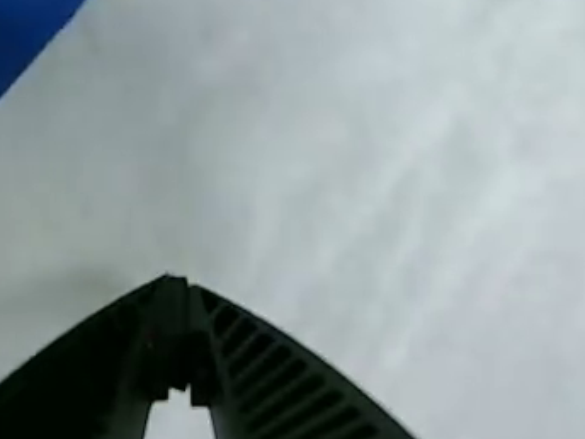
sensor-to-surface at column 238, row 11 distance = 0.130 m
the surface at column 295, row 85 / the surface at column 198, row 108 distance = 0.017 m
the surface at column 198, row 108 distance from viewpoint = 0.131 m
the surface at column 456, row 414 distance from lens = 0.140 m
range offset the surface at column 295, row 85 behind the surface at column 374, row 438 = 0.037 m
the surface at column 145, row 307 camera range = 0.120 m
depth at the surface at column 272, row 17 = 0.130 m
